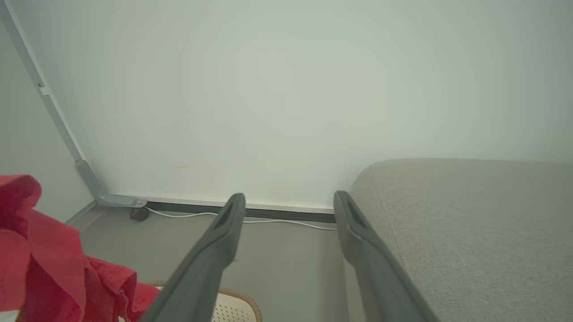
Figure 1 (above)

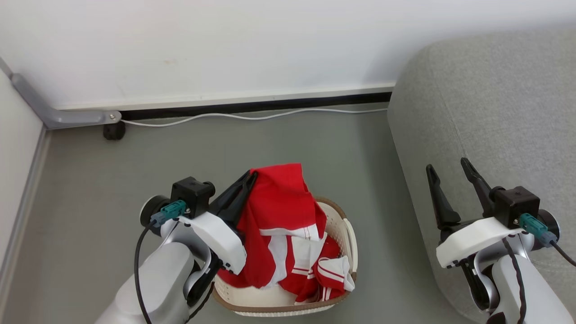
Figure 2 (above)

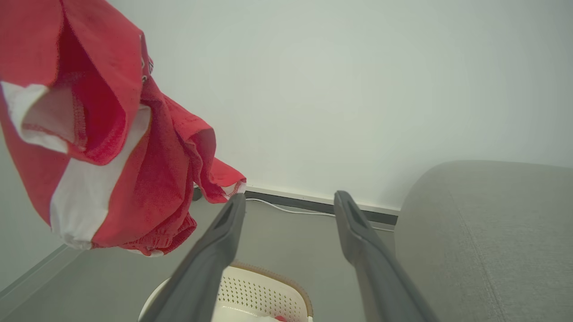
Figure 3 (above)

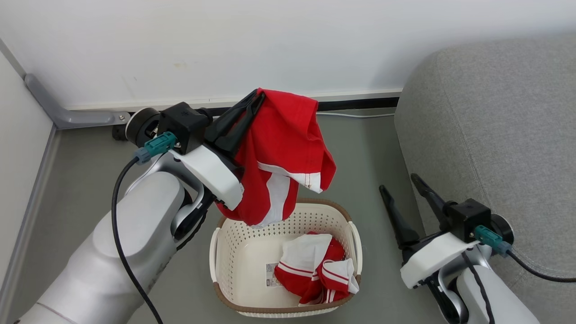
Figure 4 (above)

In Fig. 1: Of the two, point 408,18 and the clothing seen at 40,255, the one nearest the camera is the clothing seen at 40,255.
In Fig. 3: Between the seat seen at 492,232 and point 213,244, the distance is 0.363 m.
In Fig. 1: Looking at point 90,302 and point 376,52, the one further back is point 376,52.
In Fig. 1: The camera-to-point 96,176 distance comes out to 0.857 m.
